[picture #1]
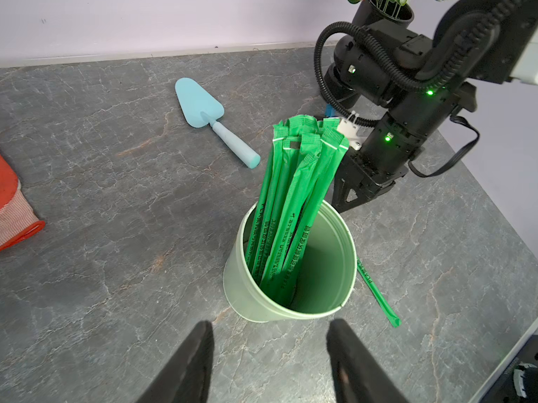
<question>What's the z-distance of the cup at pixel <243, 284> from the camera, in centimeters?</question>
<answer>It's roughly 19.5 cm from the lens.</answer>
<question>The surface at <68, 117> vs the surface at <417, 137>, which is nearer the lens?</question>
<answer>The surface at <417, 137>, by the look of it.</answer>
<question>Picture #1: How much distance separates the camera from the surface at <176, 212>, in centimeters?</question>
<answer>The depth is 34.4 cm.</answer>
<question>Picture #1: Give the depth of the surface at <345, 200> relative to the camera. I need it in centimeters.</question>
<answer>31.4 cm from the camera.</answer>
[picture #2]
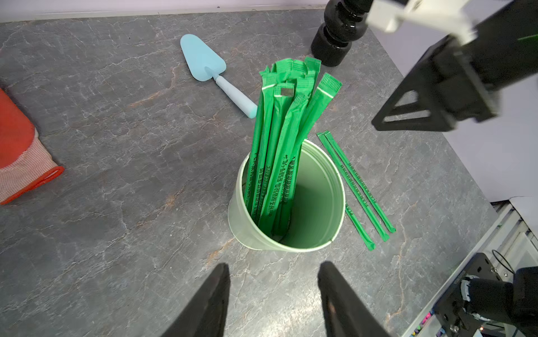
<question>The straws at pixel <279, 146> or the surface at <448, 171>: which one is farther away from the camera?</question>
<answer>I'd go with the surface at <448, 171>.</answer>
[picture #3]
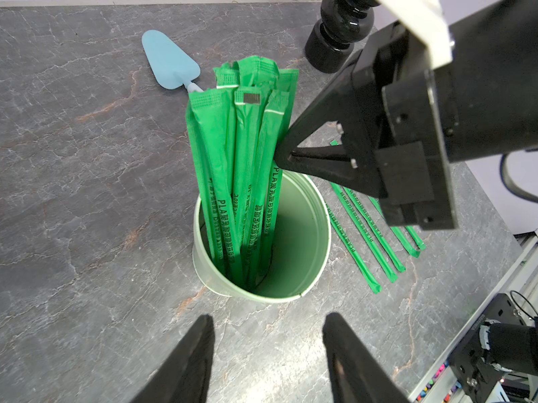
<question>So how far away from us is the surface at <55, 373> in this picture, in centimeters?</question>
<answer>The surface at <55, 373> sits about 21.8 cm away.</answer>
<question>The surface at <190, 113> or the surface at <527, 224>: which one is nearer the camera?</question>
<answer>That would be the surface at <190, 113>.</answer>
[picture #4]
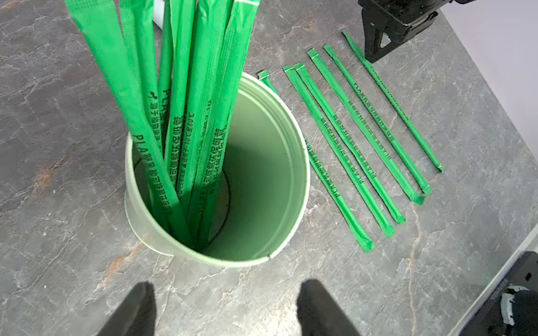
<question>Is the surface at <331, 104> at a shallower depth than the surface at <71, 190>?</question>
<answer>No.</answer>
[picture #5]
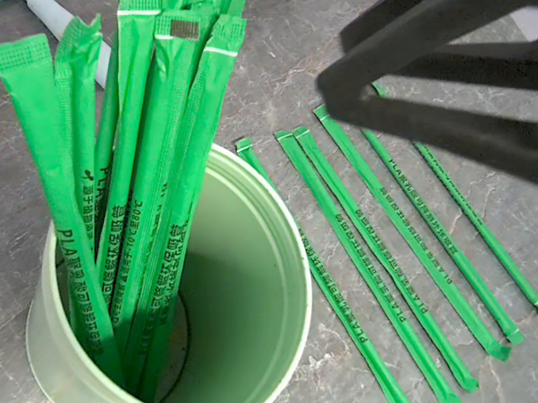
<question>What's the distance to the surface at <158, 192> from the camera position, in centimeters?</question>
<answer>Depth: 16.2 cm.</answer>
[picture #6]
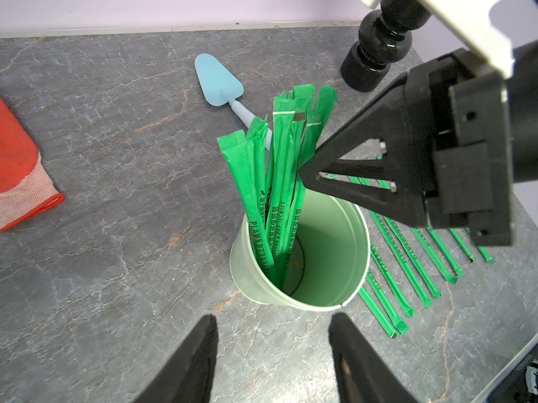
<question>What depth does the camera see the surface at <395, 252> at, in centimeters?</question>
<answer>Estimated at 37.2 cm.</answer>
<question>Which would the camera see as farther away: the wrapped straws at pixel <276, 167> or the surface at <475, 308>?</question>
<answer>The surface at <475, 308> is the more distant one.</answer>
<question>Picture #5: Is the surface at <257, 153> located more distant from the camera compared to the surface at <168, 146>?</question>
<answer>Yes.</answer>
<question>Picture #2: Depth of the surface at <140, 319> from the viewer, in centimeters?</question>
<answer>About 23.2 cm from the camera.</answer>
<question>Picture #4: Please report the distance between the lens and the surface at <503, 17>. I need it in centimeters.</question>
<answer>Depth: 54.6 cm.</answer>
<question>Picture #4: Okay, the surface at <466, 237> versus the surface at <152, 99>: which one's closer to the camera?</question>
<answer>Should be the surface at <152, 99>.</answer>
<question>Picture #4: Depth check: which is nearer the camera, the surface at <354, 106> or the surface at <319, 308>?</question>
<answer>Should be the surface at <319, 308>.</answer>
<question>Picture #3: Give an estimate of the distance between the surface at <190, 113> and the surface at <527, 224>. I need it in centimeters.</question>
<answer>Roughly 76.3 cm.</answer>
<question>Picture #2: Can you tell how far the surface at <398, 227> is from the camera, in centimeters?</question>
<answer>38.1 cm from the camera.</answer>
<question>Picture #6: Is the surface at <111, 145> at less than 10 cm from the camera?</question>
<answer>No.</answer>
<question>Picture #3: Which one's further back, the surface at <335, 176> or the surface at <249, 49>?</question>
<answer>The surface at <249, 49> is deeper.</answer>
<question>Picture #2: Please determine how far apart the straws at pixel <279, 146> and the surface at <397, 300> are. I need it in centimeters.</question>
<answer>approx 36.2 cm</answer>
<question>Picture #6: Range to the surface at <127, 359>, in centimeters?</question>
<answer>I'd say 24.9 cm.</answer>
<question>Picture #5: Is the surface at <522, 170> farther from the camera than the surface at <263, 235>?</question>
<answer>No.</answer>
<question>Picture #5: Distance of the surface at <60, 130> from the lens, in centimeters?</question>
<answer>It's 14.3 cm away.</answer>
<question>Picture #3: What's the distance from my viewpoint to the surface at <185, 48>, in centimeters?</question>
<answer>I'd estimate 38.6 cm.</answer>
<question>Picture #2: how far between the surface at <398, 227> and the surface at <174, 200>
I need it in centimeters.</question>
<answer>My estimate is 42.0 cm.</answer>
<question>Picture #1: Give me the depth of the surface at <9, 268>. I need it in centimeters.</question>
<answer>The camera is 26.9 cm from the surface at <9, 268>.</answer>
